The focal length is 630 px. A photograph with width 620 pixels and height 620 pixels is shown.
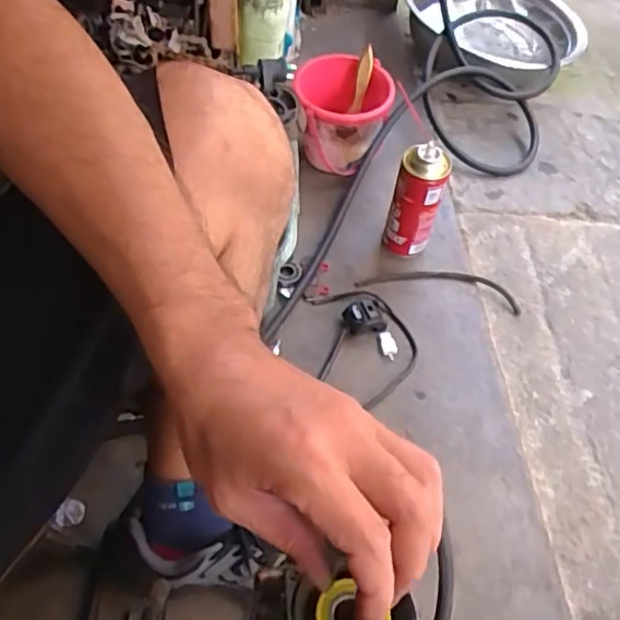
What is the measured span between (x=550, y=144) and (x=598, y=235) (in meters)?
0.208

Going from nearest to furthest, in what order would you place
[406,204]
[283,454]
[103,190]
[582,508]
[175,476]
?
[283,454] < [103,190] < [175,476] < [582,508] < [406,204]

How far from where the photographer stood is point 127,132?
33.4cm

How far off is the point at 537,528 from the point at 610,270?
0.475 meters

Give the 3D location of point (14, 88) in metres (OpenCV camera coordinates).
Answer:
(-0.150, -0.112, 0.319)

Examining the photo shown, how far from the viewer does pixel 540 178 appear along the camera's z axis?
1.094 m

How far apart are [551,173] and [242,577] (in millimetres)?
861

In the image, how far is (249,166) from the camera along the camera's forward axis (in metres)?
0.411

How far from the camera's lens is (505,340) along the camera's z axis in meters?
0.883

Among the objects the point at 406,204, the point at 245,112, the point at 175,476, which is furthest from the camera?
the point at 406,204

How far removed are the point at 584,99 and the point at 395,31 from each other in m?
0.415

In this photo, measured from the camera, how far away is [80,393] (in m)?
0.410

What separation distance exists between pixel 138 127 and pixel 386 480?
228 millimetres

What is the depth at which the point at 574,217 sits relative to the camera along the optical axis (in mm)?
1054

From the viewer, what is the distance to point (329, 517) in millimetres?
252

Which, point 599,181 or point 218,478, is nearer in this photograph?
point 218,478

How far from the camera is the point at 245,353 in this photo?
1.003 ft

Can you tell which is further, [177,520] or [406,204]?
[406,204]

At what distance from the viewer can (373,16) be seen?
131.7 cm

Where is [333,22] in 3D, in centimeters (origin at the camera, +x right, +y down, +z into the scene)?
(4.8, -59.0, 129.1)

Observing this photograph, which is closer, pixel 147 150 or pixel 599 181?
pixel 147 150

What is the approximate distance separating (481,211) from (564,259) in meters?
0.150

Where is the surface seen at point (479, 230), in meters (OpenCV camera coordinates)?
(0.271, -0.126, 1.003)
